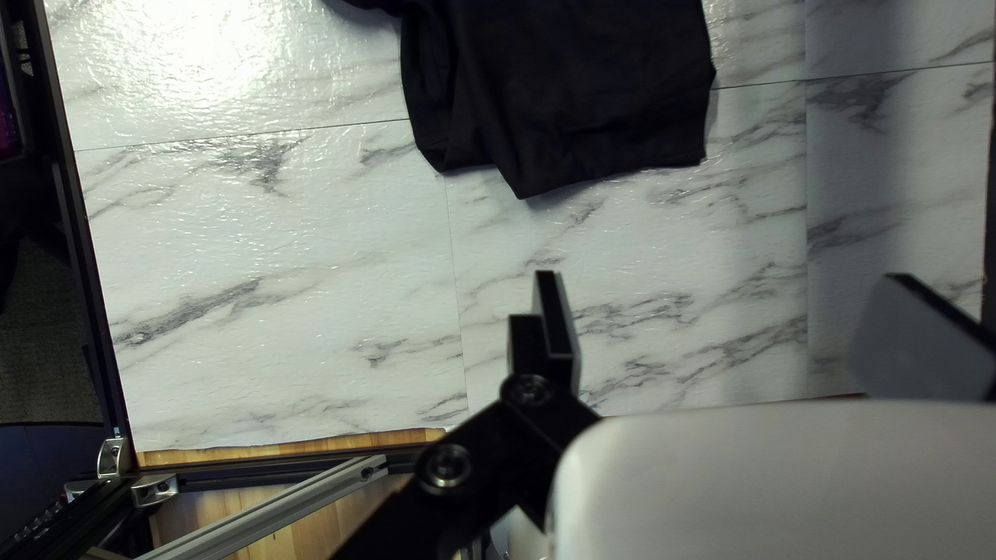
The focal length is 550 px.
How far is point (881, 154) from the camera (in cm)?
46.1
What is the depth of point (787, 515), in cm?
6.4
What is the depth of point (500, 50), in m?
0.433
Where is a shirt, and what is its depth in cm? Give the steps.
Position in the image: (580, 93)
Opposite edges: (405, 99), (708, 99)
Size in the image = 708 - 405 = 303 px
Real size ≈ 24.8 cm
Distance = focal length * real size / size in the image = 550 * 24.8 / 303 = 45.0 cm
